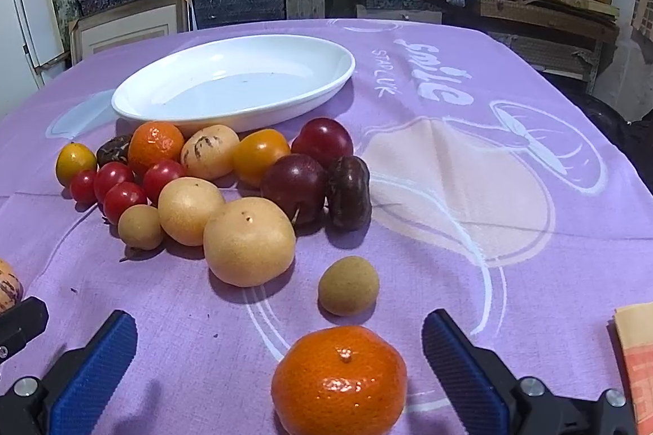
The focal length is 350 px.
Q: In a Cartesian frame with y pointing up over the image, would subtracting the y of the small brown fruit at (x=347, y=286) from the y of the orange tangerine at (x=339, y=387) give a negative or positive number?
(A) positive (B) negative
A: B
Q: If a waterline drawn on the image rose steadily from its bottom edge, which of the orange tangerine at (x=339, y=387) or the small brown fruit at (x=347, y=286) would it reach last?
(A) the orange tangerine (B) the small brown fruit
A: B
